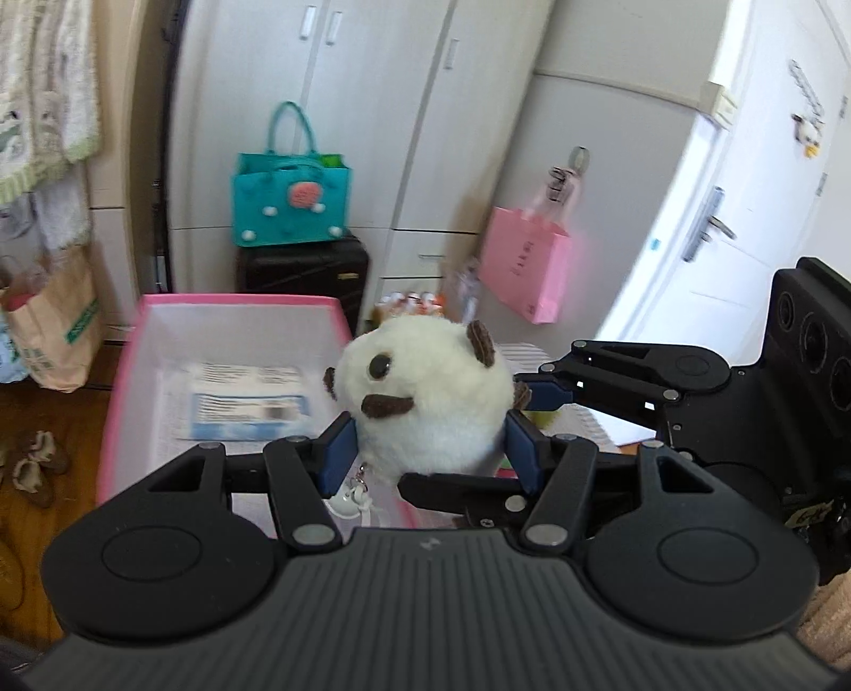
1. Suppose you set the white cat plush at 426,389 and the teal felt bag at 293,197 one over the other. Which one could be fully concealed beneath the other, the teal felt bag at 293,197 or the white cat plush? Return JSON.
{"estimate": "the white cat plush"}
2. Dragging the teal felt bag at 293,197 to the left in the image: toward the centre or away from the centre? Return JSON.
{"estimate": "away from the centre"}
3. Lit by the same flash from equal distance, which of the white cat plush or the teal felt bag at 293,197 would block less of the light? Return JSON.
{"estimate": "the white cat plush"}
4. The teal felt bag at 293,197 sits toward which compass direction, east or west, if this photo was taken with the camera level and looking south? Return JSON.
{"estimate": "east"}
